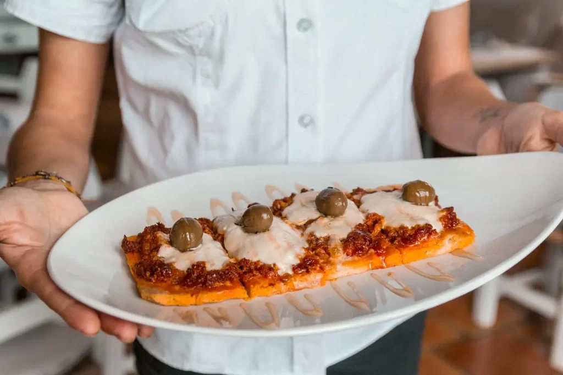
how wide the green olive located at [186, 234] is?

22 millimeters

